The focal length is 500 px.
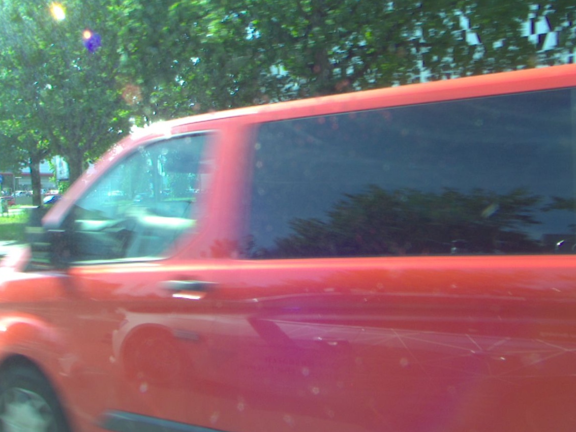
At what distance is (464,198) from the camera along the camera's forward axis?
2.16 metres

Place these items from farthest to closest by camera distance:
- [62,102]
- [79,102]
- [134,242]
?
[62,102] > [79,102] > [134,242]

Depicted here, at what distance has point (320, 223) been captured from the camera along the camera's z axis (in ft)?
6.85

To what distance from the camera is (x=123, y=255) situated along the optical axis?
237 centimetres

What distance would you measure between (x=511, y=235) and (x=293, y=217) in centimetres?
77

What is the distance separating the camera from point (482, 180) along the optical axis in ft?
7.28

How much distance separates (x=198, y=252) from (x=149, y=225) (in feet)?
1.93

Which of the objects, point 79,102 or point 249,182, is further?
point 79,102

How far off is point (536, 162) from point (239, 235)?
1.26 m

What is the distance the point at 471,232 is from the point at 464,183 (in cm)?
49

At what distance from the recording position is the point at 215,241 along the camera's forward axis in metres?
2.10

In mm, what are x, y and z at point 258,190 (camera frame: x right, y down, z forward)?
(-126, -100, 2053)

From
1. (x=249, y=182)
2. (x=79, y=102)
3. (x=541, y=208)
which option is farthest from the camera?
(x=79, y=102)

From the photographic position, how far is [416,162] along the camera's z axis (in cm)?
187

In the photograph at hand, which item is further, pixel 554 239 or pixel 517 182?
pixel 517 182

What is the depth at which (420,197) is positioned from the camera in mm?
1880

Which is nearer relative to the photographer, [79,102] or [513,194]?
[513,194]

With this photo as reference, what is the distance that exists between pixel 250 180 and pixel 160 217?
657mm

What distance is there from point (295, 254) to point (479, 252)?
0.72 meters

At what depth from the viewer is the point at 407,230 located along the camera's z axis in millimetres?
1834

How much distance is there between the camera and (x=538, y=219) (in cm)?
196

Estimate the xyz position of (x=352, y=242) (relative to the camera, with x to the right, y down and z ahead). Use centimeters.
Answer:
(23, 9, 190)

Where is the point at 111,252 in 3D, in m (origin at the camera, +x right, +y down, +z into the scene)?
(-0.92, 0.18, 2.50)
